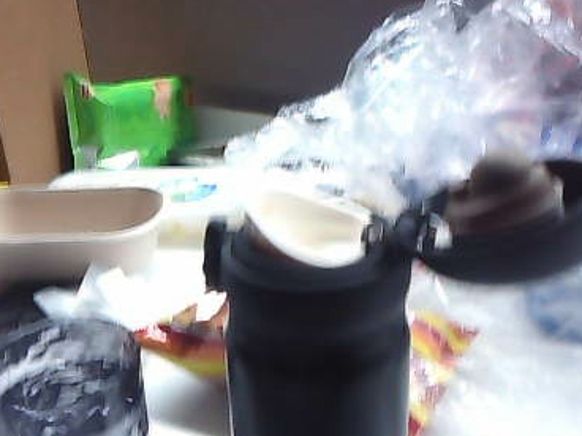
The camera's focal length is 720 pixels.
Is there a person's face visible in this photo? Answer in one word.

No

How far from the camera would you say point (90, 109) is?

767 millimetres.

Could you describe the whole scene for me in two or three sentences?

A black flask with its lid flipped open and a white spout stands in the foreground of a cluttered white surface. Around it are a beige container, a crinkled black item, and a red and yellow wrapper, with a green packet and a heap of clear plastic behind. A brown panel is at the upper left, and the background is dark grey.

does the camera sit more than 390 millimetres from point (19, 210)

Yes.

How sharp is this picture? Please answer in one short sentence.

The picture is noticeably blurry throughout.

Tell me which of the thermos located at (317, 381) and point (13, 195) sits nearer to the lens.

The thermos located at (317, 381).

